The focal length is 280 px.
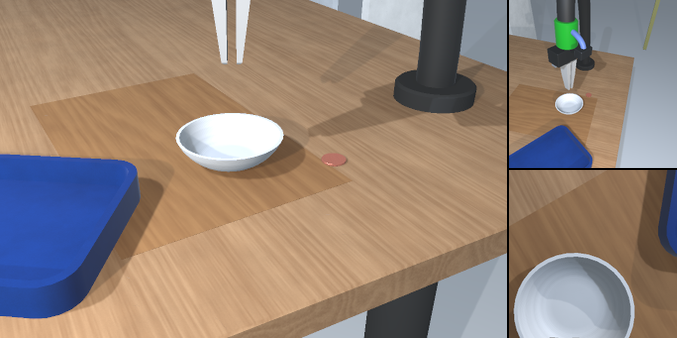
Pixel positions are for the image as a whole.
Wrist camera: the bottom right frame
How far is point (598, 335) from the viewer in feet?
0.81

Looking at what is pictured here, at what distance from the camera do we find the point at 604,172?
24.5 centimetres

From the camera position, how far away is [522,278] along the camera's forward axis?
0.25 m

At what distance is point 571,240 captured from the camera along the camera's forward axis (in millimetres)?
248

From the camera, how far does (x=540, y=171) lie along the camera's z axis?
0.794 feet

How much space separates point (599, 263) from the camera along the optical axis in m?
0.23

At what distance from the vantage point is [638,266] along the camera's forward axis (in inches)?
9.96

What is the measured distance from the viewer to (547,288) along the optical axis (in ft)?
0.80

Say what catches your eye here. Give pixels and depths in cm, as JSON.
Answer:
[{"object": "bowl", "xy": [574, 307], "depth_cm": 24.9}]
